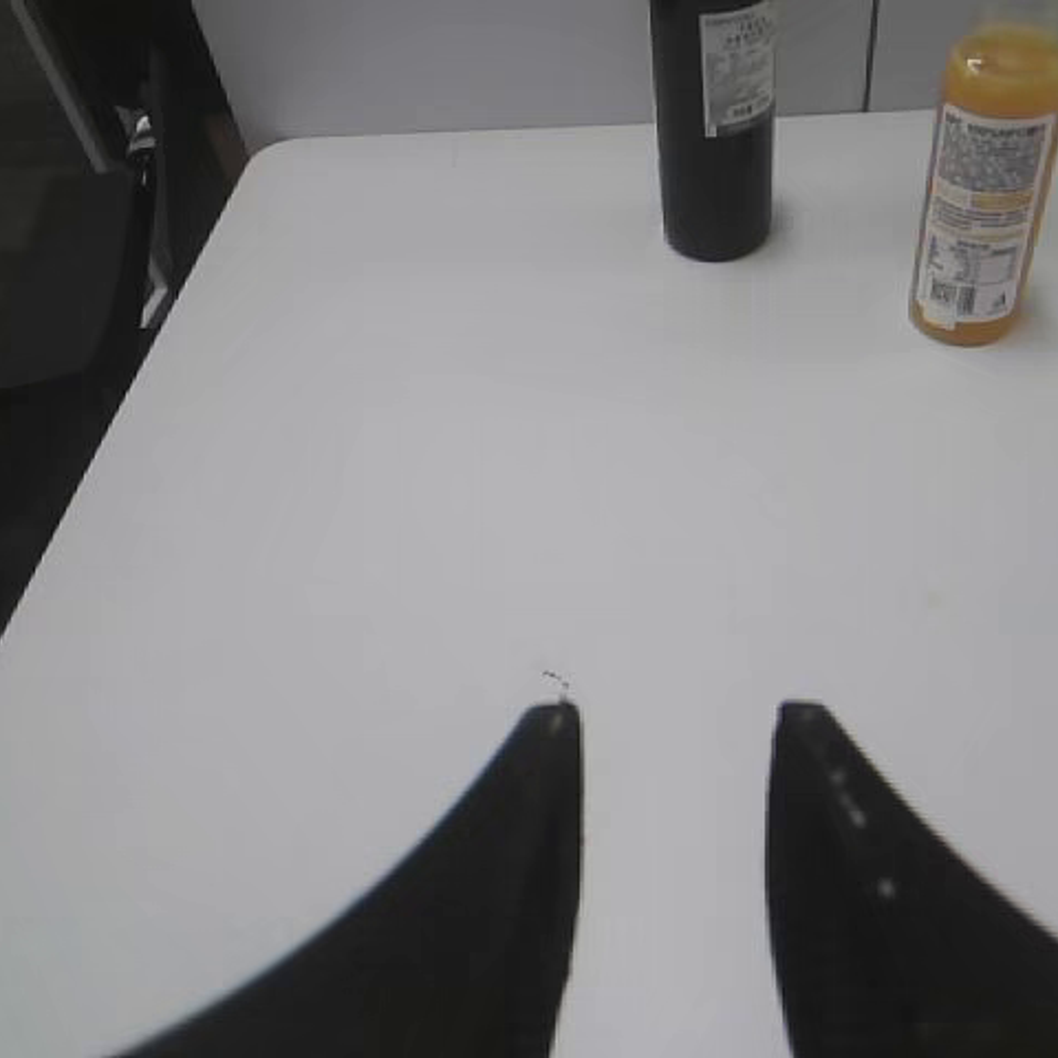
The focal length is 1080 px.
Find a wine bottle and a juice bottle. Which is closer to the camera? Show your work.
Wine bottle: at (713, 45), depth ≈ 48.6 cm
Juice bottle: at (1010, 76), depth ≈ 41.7 cm
Comparison: 41.7 < 48.6
Closer to the camera: juice bottle
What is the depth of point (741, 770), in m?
0.37
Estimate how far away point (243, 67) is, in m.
0.64
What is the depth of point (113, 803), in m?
0.37
